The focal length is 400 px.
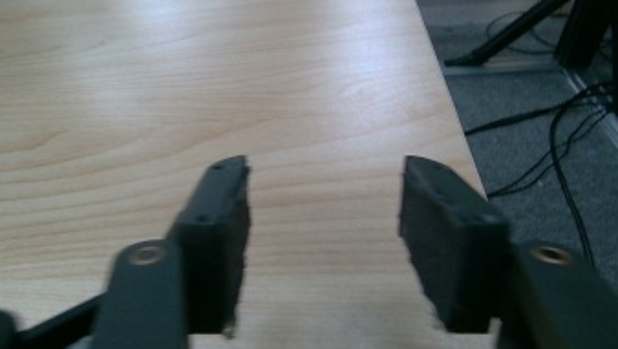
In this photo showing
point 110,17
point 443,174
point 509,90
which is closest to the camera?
point 443,174

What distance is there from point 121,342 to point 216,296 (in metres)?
0.024

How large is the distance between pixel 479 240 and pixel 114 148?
17.3 centimetres

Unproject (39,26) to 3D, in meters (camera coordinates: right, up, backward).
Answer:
(-0.213, 0.117, -0.301)

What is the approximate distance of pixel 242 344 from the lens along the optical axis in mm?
121

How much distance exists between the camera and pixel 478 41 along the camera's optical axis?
1.417 m

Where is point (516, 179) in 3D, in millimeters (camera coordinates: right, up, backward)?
(513, -13, -1002)

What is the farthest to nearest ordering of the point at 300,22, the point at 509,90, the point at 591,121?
the point at 509,90 → the point at 591,121 → the point at 300,22

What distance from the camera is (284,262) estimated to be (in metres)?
0.139

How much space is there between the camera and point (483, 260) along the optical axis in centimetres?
7.2

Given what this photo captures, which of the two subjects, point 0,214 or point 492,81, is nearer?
point 0,214

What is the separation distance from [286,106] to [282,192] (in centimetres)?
5.7

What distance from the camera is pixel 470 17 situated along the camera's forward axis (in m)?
1.538

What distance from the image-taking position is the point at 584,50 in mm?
1208

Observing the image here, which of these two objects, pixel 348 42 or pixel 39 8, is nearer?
pixel 348 42

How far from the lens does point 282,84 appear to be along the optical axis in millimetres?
213

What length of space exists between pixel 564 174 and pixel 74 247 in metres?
1.116

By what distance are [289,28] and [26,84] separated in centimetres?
16.9

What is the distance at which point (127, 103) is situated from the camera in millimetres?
215

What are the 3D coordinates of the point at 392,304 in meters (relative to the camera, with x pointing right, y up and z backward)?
(0.026, -0.040, -0.125)

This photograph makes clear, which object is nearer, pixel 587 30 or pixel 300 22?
pixel 300 22

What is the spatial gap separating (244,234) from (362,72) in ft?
0.490

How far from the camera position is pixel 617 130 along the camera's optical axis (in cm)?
108.2
